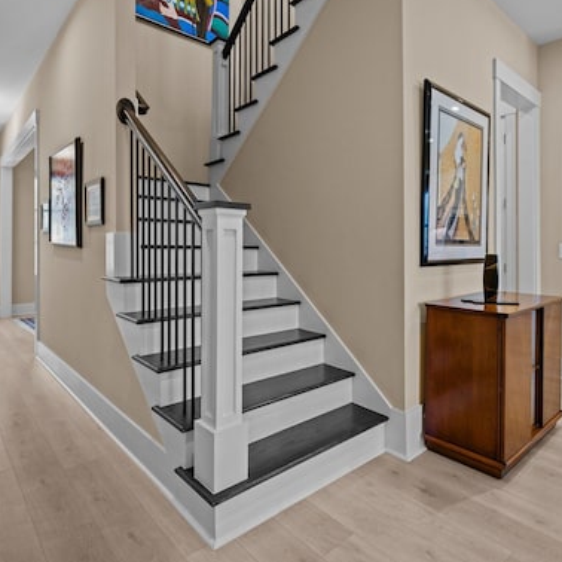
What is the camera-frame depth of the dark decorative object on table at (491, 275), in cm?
246.3
